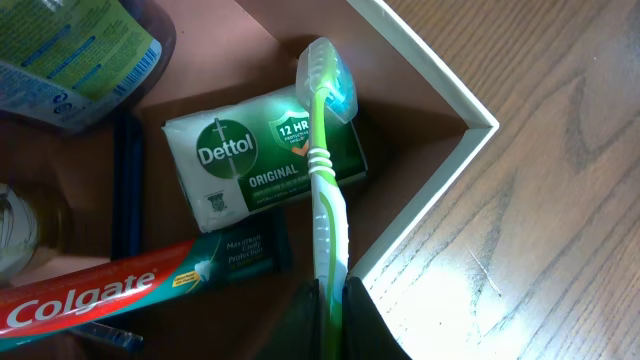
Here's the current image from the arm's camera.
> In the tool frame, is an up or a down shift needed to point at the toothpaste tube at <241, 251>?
down
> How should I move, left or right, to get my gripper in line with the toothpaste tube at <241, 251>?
left
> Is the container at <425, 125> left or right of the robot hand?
right
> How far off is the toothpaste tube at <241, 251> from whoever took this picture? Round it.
about 6 inches
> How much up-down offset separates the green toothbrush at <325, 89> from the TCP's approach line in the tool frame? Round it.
2 inches up
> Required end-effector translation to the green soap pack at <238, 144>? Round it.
1 inch to the left, 1 inch up, 3 inches forward
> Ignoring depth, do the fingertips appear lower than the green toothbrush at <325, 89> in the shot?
yes
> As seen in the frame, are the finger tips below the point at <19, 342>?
no
